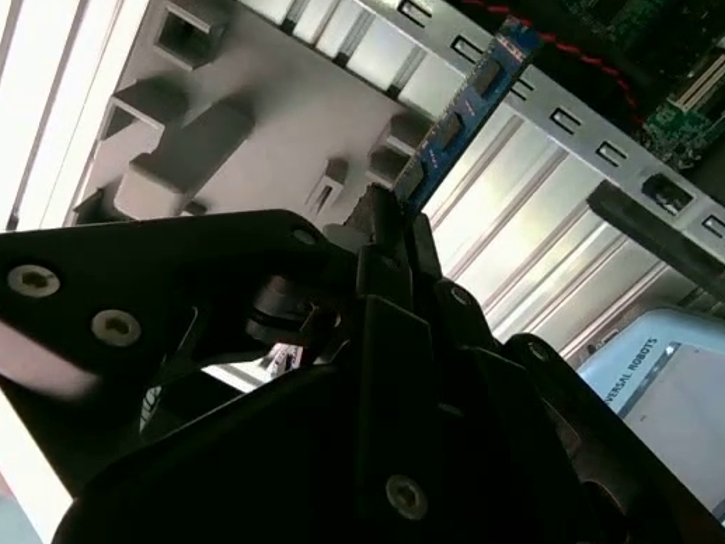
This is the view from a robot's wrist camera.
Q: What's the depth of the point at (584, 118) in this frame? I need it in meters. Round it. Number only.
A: 0.20
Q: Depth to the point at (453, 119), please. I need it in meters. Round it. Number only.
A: 0.15
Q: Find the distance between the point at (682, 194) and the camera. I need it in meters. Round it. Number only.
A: 0.21
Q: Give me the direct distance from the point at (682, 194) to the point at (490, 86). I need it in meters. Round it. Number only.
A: 0.11
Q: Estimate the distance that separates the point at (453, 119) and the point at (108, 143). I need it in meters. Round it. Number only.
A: 0.32
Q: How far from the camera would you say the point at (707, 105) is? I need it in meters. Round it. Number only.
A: 0.34
